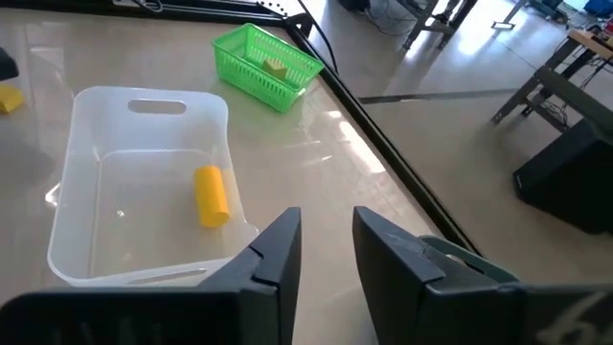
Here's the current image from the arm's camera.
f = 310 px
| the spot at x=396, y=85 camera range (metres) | 2.64 |
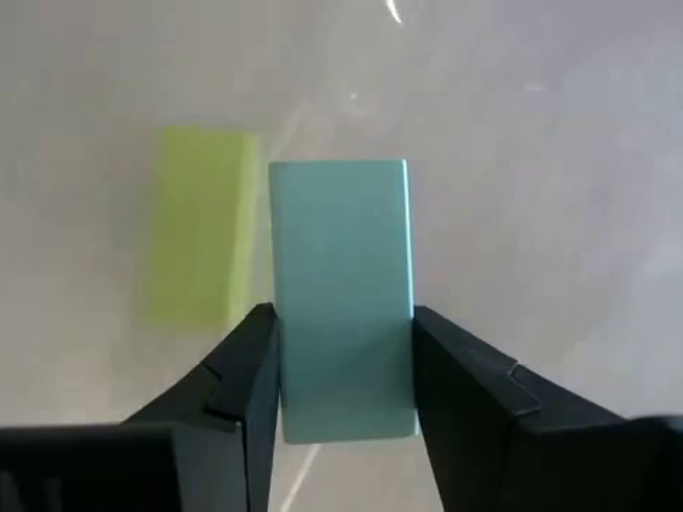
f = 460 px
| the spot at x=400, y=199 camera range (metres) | 0.09 |
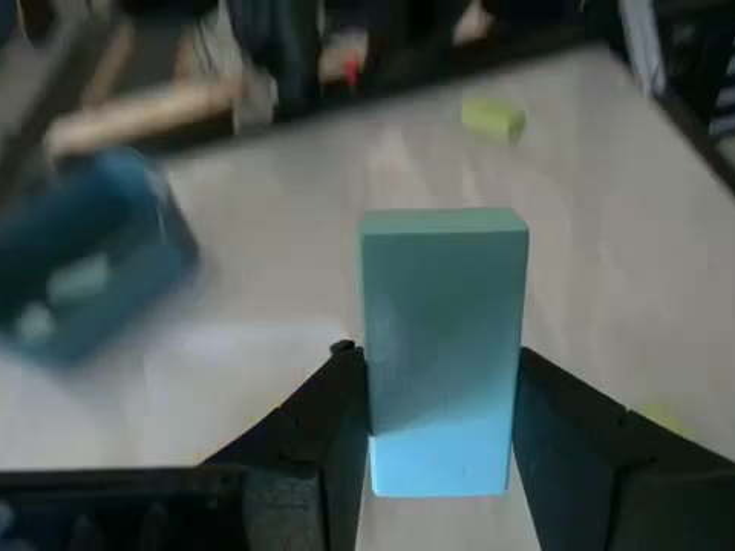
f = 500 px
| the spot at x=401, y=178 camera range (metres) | 0.50 |
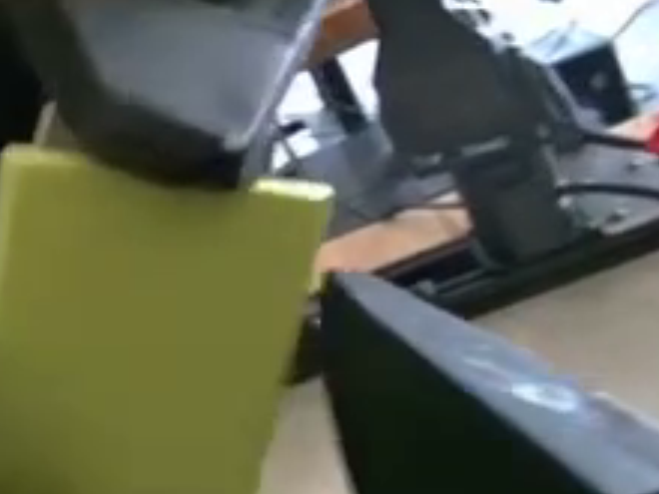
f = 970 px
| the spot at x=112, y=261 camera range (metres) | 0.09 |
